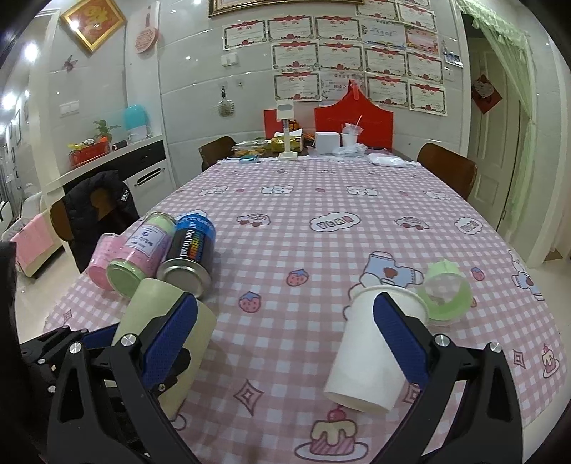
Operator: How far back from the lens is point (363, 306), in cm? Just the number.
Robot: 16.1
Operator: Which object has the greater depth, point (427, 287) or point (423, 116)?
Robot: point (423, 116)
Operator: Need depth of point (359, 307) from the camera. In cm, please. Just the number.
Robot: 16.3
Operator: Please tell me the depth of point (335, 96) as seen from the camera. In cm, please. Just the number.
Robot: 109.4
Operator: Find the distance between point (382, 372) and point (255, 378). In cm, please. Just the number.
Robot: 11.0
